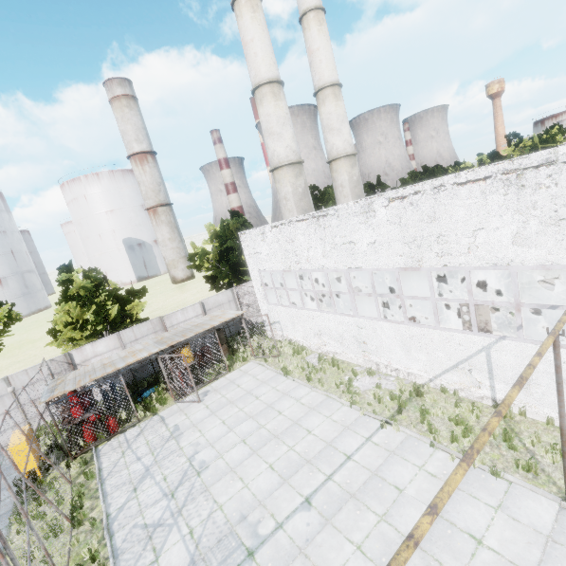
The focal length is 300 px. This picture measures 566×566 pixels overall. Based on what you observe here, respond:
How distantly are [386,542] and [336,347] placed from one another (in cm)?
966

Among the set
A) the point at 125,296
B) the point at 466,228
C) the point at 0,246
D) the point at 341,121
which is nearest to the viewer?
the point at 466,228

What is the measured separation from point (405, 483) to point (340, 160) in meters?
26.1

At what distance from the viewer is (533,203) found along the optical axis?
803 cm

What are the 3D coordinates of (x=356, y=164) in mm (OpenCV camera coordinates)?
(7089, -11333, 28819)

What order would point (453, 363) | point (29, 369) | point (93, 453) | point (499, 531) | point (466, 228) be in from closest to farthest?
1. point (499, 531)
2. point (466, 228)
3. point (453, 363)
4. point (93, 453)
5. point (29, 369)

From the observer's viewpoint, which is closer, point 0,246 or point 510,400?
point 510,400

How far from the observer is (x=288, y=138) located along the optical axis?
24150 mm

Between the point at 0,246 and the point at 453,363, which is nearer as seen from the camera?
the point at 453,363

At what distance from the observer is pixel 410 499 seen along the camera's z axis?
329 inches

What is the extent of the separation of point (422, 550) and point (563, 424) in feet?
14.3

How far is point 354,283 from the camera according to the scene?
21224mm

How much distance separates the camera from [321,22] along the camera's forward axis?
26.2 meters

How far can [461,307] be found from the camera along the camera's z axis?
10601 mm

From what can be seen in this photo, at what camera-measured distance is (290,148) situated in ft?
79.6

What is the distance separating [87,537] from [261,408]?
7276 mm

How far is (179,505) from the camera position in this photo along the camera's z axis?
403 inches

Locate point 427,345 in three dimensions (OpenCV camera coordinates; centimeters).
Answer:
(577, 249, 1211)

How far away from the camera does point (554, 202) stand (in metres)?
7.69

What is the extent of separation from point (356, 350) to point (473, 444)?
11.3 metres

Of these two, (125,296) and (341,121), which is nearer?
(125,296)

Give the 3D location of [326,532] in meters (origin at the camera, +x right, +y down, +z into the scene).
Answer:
(1.17, 6.65, 8.16)

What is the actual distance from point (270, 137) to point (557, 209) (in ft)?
68.3
